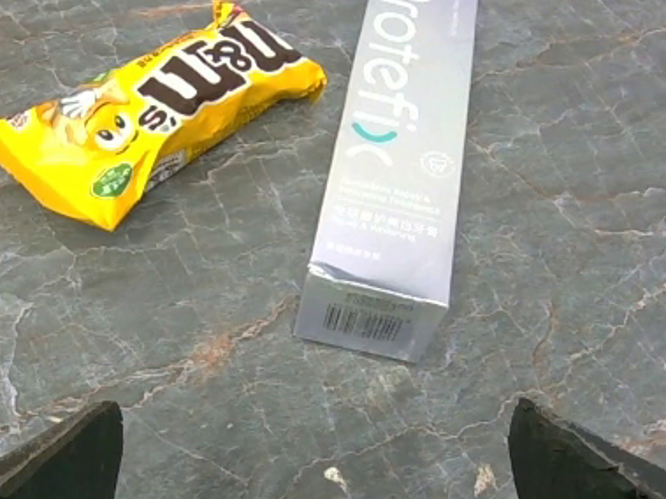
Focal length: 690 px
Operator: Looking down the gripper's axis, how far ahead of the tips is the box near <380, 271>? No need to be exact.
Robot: 6 centimeters
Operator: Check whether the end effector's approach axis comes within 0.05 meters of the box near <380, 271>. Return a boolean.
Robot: true
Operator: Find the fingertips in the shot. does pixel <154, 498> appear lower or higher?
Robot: lower
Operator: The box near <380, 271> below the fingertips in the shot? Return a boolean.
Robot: false
